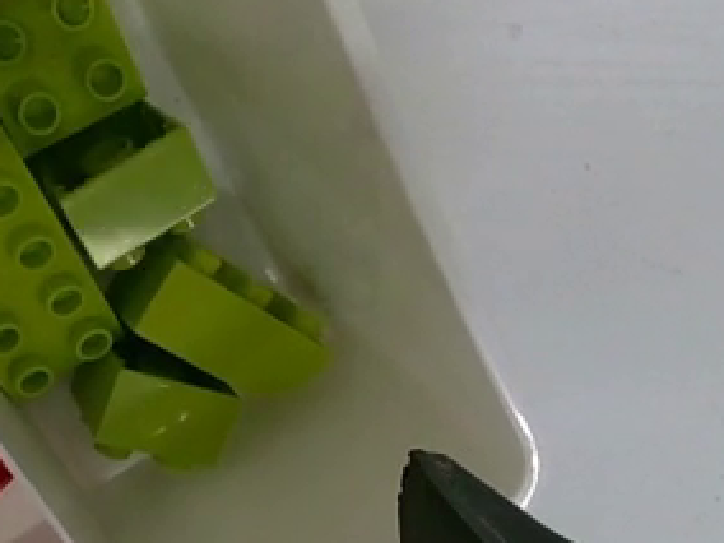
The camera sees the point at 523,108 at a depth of 11.4 inches.
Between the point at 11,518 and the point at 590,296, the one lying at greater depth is the point at 590,296.
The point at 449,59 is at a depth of 10.9 inches.
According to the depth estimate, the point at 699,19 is 12.0 inches from the camera.
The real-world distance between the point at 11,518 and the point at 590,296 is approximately 7.2 inches.
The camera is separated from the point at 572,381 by 12.7 inches.
